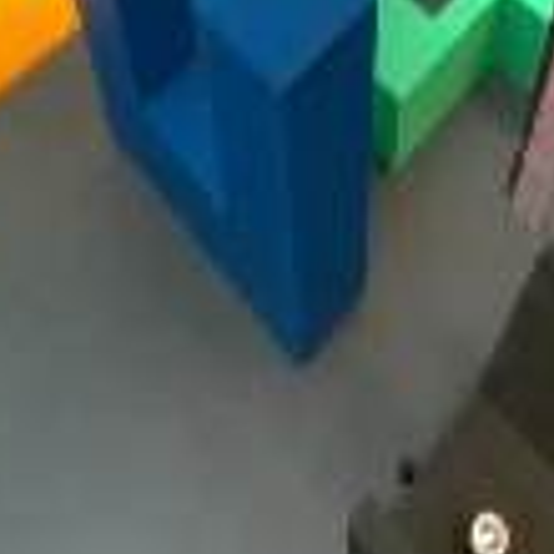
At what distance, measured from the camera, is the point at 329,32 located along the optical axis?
0.166m

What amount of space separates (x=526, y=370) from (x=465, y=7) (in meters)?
0.096

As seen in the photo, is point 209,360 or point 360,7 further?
point 209,360

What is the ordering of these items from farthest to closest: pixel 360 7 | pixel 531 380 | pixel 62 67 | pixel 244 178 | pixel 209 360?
pixel 62 67
pixel 209 360
pixel 531 380
pixel 244 178
pixel 360 7

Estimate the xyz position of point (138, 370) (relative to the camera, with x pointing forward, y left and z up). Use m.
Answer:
(0.249, 0.042, -0.021)

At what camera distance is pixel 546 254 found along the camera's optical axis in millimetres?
214

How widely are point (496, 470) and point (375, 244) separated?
68 millimetres

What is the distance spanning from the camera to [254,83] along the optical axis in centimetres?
16.8

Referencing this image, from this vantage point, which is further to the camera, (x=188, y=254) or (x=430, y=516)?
(x=188, y=254)

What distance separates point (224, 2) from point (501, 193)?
0.132 metres

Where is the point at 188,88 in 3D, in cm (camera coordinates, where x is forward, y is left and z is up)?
(24.6, 2.7, 4.5)

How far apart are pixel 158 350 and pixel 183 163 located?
0.149 ft

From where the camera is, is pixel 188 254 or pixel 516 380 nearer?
pixel 516 380

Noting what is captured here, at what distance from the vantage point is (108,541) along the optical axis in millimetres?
230

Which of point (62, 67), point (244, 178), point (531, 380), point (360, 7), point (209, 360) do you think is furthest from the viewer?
point (62, 67)

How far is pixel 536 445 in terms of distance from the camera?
8.81 inches

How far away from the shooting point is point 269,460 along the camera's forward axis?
0.235 m

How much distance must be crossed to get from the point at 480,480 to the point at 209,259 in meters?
0.100

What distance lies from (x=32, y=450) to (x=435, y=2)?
18.9cm

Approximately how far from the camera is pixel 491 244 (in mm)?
259

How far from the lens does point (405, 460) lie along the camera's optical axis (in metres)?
0.231

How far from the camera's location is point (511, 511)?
219mm

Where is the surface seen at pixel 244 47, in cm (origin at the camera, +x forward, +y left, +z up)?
(16.5, 0.7, 3.7)
